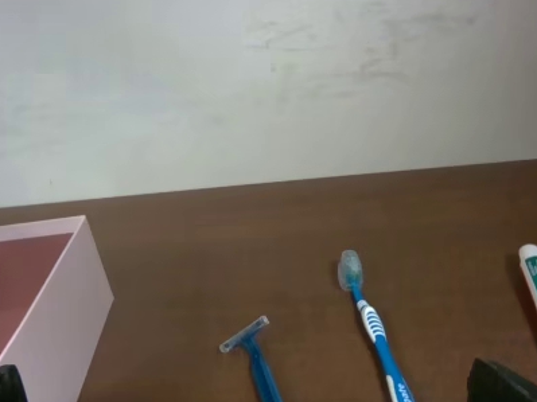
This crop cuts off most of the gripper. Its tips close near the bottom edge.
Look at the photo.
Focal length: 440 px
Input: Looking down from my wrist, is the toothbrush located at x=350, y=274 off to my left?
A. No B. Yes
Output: A
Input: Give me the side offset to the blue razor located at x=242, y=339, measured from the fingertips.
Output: 0.2 inches to the right
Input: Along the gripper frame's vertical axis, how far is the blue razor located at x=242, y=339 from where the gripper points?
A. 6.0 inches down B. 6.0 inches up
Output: A
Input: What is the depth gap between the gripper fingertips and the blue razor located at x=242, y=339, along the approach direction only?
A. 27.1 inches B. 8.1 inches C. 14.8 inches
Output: B
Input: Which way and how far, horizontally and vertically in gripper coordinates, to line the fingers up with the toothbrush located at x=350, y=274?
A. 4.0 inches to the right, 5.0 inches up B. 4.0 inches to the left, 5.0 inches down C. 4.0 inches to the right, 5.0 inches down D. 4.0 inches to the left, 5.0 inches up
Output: C
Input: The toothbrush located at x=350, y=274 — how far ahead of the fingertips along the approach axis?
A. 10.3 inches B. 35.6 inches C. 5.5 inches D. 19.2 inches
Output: A
